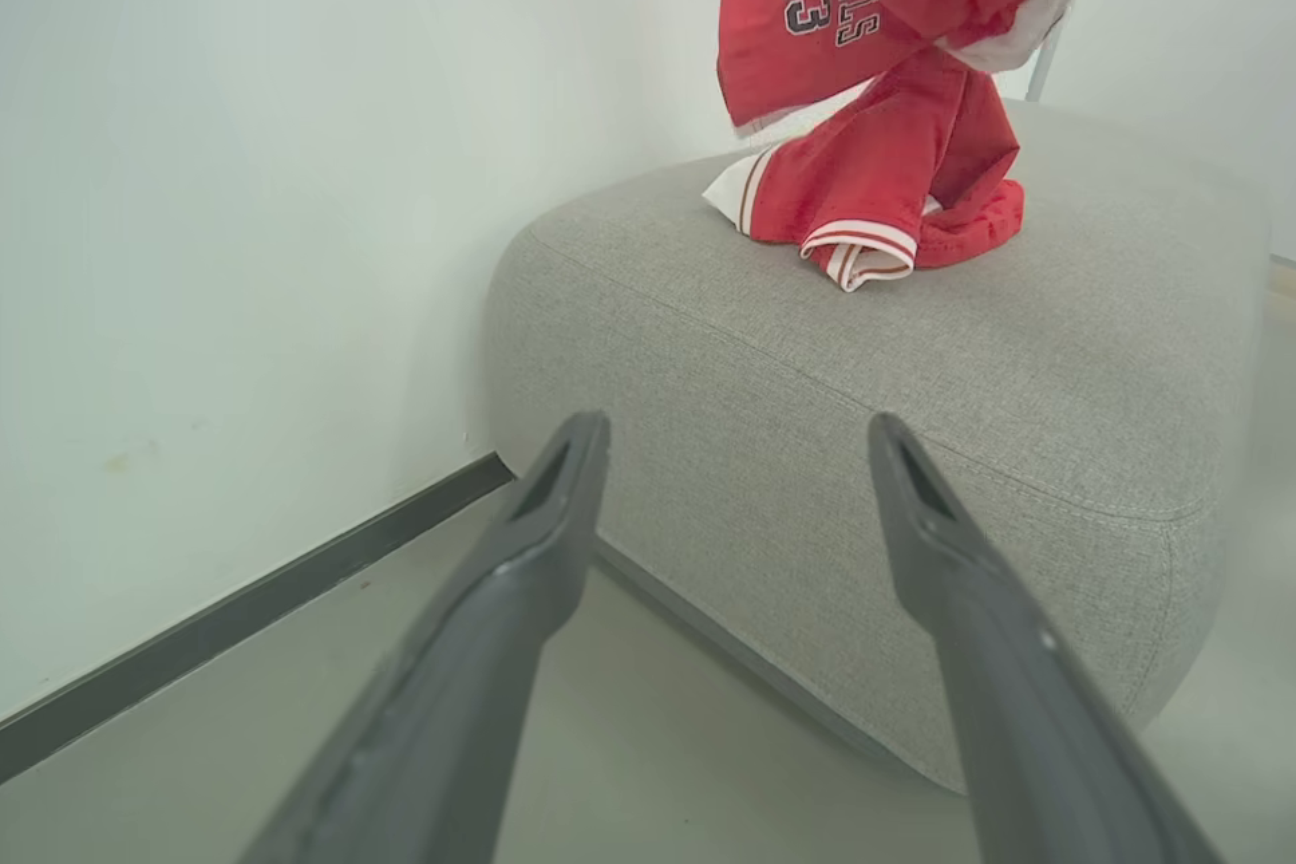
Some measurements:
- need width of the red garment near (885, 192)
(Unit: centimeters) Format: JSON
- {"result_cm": 16.2}
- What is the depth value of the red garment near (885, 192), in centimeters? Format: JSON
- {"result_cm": 40.8}
